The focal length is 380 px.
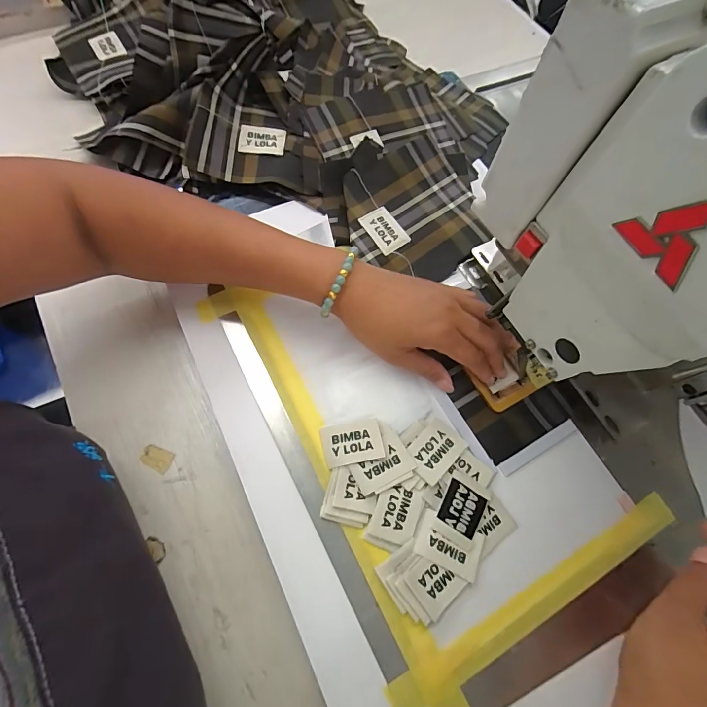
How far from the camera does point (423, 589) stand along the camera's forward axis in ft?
0.88

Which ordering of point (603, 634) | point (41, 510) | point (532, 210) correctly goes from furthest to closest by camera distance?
point (603, 634) > point (532, 210) > point (41, 510)

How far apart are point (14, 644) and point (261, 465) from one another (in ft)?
0.55

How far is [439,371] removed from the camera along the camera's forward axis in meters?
0.32

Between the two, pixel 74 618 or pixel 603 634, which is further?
pixel 603 634

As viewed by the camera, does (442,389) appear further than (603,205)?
Yes

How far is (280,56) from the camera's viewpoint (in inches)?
17.37

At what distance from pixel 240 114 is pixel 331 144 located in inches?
4.08

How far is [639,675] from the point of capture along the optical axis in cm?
21.8

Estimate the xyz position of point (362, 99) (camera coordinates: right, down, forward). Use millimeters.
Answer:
(11, -303, 449)

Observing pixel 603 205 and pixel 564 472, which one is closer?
pixel 603 205

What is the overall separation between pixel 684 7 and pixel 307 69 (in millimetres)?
409

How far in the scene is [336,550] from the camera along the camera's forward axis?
0.28m

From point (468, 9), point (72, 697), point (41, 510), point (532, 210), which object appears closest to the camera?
point (72, 697)

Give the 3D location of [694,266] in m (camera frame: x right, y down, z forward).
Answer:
(0.142, -0.036, 0.156)

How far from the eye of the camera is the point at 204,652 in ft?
0.87

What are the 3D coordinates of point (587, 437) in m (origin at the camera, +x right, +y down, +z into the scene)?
(0.209, 0.075, 0.335)

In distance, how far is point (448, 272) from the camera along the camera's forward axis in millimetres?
389

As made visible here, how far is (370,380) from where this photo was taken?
1.096ft

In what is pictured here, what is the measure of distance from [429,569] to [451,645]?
50mm

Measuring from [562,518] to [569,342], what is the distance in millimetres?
160

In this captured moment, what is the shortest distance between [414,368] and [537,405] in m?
0.13

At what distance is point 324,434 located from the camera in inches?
12.19
